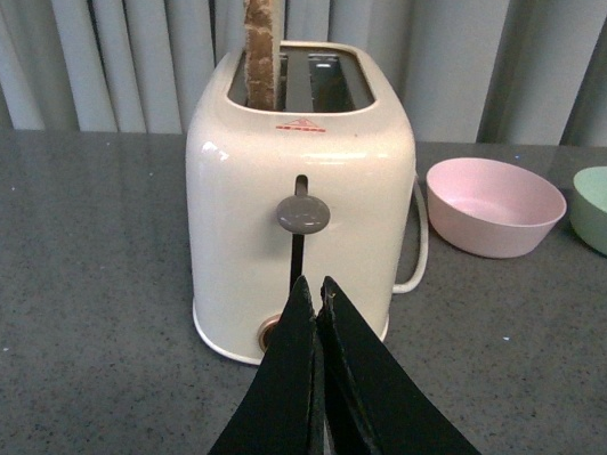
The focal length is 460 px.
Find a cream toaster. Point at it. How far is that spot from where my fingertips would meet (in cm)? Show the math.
Where the fingertips would meet: at (304, 283), depth ≈ 10.2 cm
Cream toaster: at (299, 189), depth ≈ 20.5 cm
Forward = object depth − fingertip depth = 20.5 − 10.2 = 10.3 cm
Right of the fingertips ≈ 0.7 cm
Down from the fingertips ≈ -2.0 cm
Straight-line distance = √(forward² + right² + down²) = √(10.3² + 0.7² + (-2.0)²) = 10.5 cm
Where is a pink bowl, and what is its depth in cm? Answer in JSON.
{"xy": [494, 209], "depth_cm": 44.5}
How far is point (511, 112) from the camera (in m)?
0.590
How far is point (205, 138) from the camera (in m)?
0.223
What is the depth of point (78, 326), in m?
0.313
